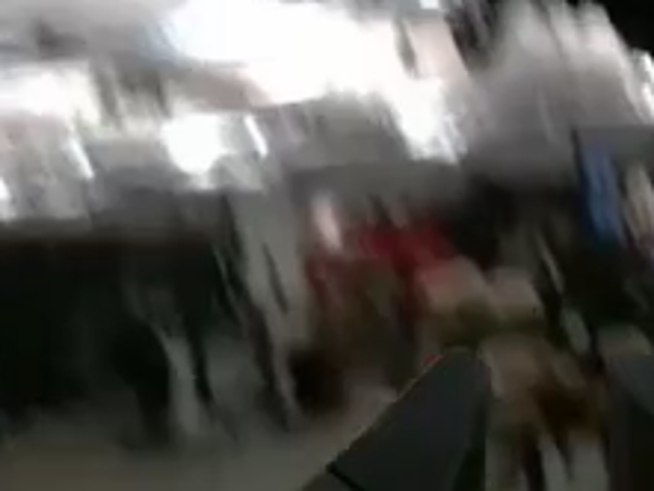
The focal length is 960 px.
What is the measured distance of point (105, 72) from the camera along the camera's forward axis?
5310 mm

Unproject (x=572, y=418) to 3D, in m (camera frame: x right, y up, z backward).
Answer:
(0.477, -0.336, -1.816)

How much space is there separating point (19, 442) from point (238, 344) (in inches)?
54.86

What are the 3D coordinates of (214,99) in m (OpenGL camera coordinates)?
(-0.586, 0.795, -5.335)

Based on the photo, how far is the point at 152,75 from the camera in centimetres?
529.3

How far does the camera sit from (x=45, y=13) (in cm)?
487.9

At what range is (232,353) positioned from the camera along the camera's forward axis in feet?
19.091

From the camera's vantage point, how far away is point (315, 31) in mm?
5088

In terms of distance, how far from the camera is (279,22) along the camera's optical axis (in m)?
5.093

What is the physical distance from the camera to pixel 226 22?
5066 mm

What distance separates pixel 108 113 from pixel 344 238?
144.4 cm

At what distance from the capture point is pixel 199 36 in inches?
202.95

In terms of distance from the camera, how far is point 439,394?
92 mm

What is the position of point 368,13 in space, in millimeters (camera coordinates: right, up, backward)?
(228, 1212, -5013)
